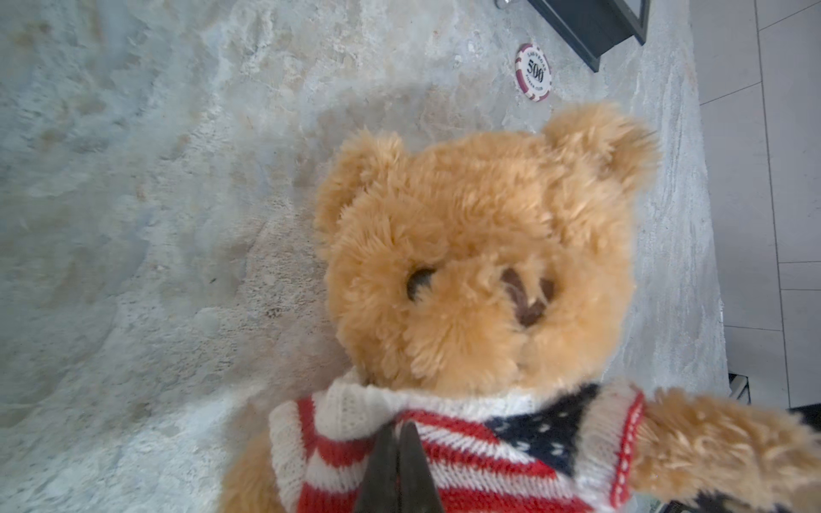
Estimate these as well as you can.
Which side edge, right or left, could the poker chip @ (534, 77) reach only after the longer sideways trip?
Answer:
left
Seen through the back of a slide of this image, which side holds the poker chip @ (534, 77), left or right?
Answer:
left
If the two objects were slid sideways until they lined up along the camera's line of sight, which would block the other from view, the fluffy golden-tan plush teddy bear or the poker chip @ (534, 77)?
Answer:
the fluffy golden-tan plush teddy bear
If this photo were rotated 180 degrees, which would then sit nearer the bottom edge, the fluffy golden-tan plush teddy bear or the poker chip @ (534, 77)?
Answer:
the poker chip
